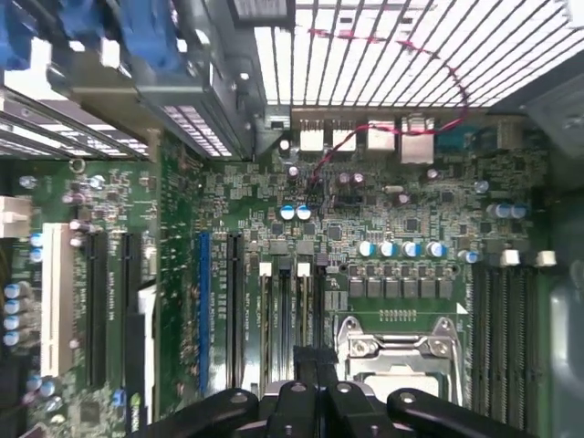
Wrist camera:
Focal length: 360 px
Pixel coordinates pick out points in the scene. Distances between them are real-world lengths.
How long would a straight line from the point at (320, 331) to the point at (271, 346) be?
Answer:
The distance is about 3.0 cm.
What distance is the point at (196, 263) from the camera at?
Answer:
Depth: 19.5 cm.
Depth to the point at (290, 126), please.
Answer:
The depth is 19.8 cm.
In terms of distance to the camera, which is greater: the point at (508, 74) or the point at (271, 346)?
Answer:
My answer is the point at (271, 346).
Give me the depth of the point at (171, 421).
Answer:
8.6 cm, roughly.
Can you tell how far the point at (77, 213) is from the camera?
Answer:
It's roughly 21.3 cm from the lens.
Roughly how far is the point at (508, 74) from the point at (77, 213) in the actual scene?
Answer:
Just about 23.1 cm.
